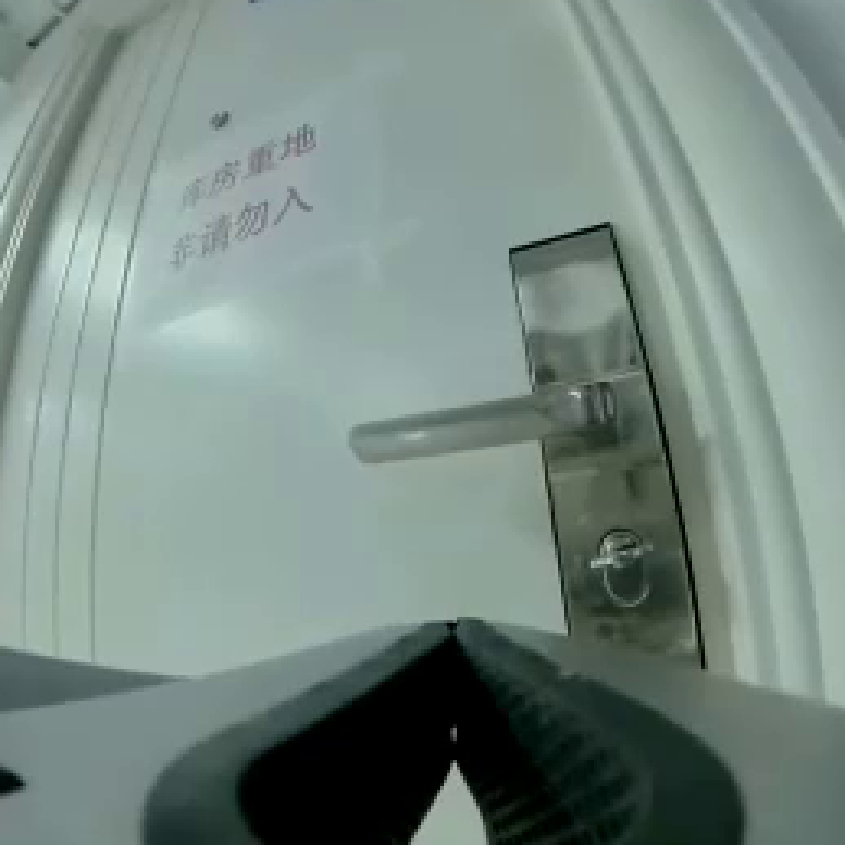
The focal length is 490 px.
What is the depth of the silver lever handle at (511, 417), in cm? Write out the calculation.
Actual size ≈ 12.9 cm
Opposite edges: (350, 442), (614, 402)
Size in pixels = √((614 − 350)² + (442 − 402)²) = 267 px
Distance = focal length × actual size ÷ size in pixels = 490 × 12.9 ÷ 267 = 23.7 cm
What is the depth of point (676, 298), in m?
0.244
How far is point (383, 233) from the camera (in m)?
0.365
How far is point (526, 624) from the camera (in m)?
0.250
